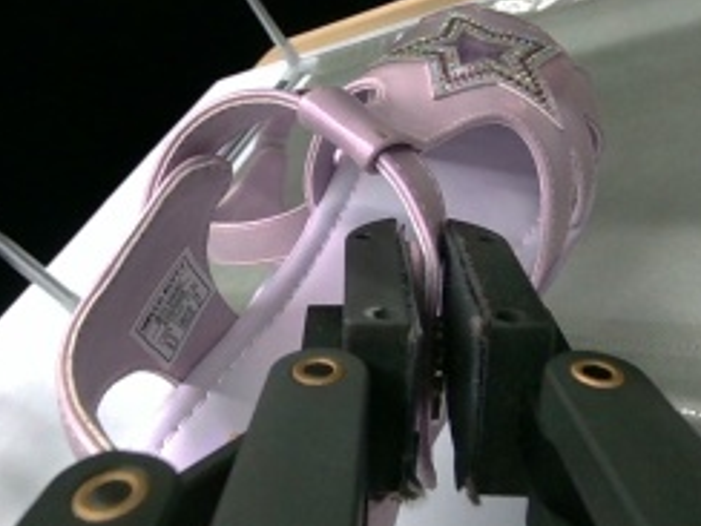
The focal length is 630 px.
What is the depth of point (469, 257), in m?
0.090
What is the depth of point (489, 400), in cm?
7.6
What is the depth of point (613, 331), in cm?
18.8
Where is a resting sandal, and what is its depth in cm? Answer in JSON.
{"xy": [478, 165], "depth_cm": 17.8}
